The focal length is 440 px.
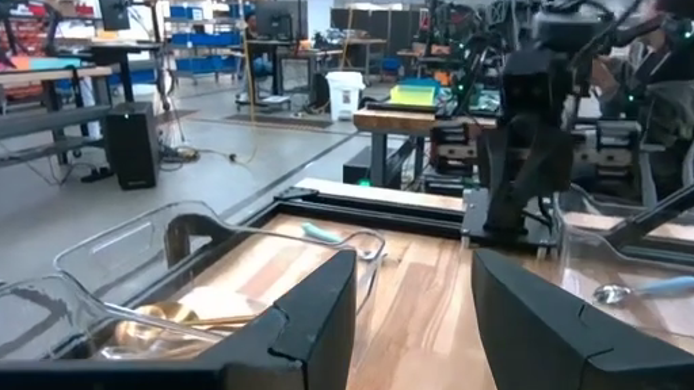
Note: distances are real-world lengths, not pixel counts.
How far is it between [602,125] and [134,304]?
48.7cm

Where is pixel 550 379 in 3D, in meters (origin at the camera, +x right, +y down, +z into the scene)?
(0.032, 0.029, 0.066)

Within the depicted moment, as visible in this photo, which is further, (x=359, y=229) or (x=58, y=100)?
(x=58, y=100)

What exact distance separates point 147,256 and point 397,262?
0.996 ft

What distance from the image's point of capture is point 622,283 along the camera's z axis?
0.443 metres

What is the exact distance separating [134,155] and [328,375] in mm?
3643

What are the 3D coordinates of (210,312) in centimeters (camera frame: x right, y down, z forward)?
(-14.5, 12.5, 48.0)

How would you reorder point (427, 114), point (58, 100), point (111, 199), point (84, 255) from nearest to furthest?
point (84, 255) < point (427, 114) < point (111, 199) < point (58, 100)

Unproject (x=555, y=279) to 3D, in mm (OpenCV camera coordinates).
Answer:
(263, 107, 536)

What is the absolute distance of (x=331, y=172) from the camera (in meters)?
3.485

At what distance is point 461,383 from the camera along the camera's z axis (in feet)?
1.254

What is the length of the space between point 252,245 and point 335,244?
117 mm

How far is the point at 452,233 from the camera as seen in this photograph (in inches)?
25.82

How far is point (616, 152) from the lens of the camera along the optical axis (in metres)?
0.380

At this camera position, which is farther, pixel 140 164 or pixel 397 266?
pixel 140 164

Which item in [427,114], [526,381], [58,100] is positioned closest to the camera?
[526,381]

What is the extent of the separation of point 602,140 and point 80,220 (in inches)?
119.93

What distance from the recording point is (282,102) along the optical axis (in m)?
5.475

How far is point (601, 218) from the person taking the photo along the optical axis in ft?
1.914

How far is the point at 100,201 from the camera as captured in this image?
3.087 metres

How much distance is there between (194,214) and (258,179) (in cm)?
297.8

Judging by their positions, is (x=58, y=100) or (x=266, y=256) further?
(x=58, y=100)

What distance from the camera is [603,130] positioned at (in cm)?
37.9
